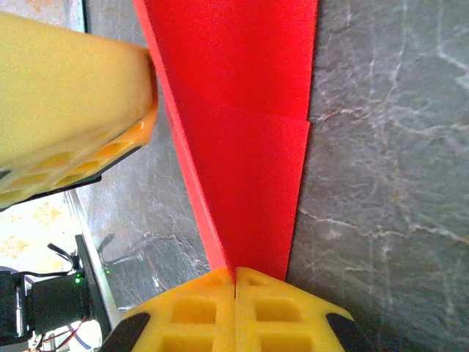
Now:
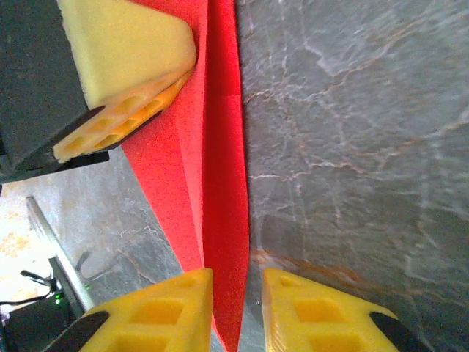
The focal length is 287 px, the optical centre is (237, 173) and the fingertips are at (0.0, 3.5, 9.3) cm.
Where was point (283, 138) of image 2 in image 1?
[372, 178]
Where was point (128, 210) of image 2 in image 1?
[155, 212]
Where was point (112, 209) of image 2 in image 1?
[139, 205]
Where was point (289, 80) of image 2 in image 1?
[399, 99]
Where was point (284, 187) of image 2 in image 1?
[362, 244]
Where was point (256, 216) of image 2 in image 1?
[311, 268]
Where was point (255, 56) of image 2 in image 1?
[347, 60]
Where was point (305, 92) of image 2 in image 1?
[425, 122]
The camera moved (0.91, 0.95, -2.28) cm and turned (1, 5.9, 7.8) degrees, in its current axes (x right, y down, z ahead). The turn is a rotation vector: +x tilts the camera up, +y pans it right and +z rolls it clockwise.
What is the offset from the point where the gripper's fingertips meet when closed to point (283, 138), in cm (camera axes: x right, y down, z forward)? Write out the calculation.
Same point in image 1: (372, 178)
Lens distortion: small
Without the rotation = (372, 178) rotated by (-1, -5.9, -7.8) degrees = (337, 167)
Disparity in x = 337 - 283 = 54 px
Pixels from centre = 337 - 237 = 100 px
Depth = (focal length × move right - pixels from centre × move ahead) / disparity = (287 × 0.91 - 100 × (-2.28)) / 54 = (261.17 - (-228)) / 54 = 489.17 / 54 = 9.1 cm
Right of the camera = (x - centre x) × depth / focal length = (283 - 237) × 9.1 / 287 = 1.5 cm
Down from the camera = (y - centre y) × depth / focal length = (138 - 173) × 9.1 / 287 = -1.1 cm
From the fingertips = (right, down, depth) - fingertips = (1.5, -1.1, 9.1) - (0.0, 3.5, 9.3) = (1.5, -4.6, -0.2) cm
Between the fingers? no
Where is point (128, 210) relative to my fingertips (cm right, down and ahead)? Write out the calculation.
Same point in image 1: (155, 212)
Lens distortion: small
Without the rotation = (155, 212) rotated by (-1, -5.9, -7.8) degrees = (128, 232)
Disparity in y = 232 - 210 = 22 px
Pixels from centre = 232 - 173 = 59 px
Depth = (focal length × move down - pixels from centre × move ahead) / disparity = (287 × 0.95 - 59 × (-2.28)) / 22 = (272.65 - (-134.52)) / 22 = 407.17 / 22 = 18.5 cm
Right of the camera = (x - centre x) × depth / focal length = (128 - 237) × 18.5 / 287 = -7.0 cm
Down from the camera = (y - centre y) × depth / focal length = (210 - 173) × 18.5 / 287 = 2.4 cm
From the fingertips = (right, down, depth) - fingertips = (-7.0, 2.4, 18.5) - (0.0, 3.5, 9.3) = (-7.0, -1.1, 9.2) cm
Between the fingers? no
